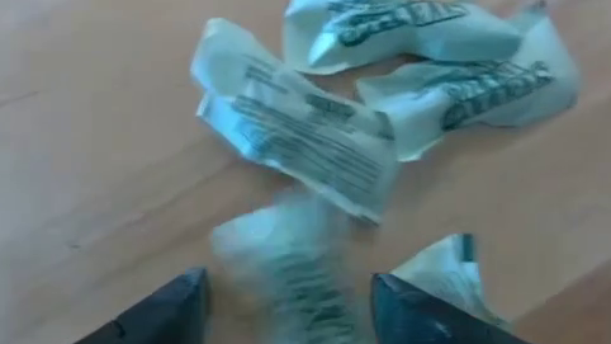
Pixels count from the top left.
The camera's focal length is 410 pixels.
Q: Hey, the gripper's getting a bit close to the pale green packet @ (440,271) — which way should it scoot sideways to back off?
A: left
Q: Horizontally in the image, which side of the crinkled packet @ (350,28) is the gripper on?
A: left
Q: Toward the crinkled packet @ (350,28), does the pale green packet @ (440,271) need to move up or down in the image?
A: up
